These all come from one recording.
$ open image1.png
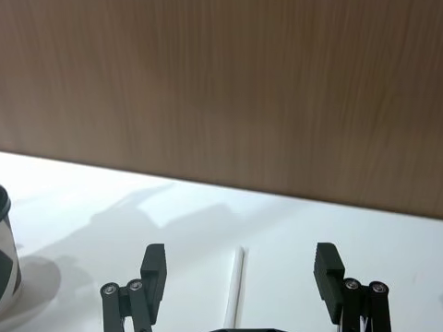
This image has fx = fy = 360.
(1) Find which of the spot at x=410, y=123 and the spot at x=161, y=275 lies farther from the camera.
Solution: spot at x=410, y=123
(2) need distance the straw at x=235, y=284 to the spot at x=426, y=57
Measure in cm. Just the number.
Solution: 27.0
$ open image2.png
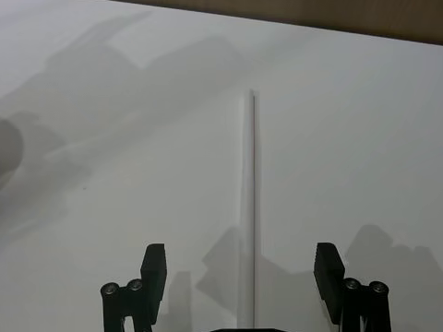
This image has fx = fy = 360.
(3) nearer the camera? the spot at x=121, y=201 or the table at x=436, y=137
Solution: spot at x=121, y=201
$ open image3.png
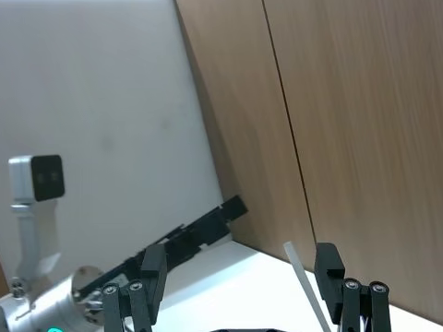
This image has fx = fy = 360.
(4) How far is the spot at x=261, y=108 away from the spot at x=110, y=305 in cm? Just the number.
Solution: 60.8
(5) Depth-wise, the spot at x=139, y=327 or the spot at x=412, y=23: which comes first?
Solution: spot at x=139, y=327
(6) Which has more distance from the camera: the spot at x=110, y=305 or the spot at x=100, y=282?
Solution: spot at x=100, y=282
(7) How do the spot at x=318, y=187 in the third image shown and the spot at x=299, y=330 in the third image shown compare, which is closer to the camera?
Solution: spot at x=299, y=330 in the third image shown
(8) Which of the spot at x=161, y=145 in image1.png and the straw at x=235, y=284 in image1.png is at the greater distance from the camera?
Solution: spot at x=161, y=145 in image1.png
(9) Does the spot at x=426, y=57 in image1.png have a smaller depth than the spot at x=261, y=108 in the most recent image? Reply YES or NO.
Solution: YES
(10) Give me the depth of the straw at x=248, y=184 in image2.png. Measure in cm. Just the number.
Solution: 24.1
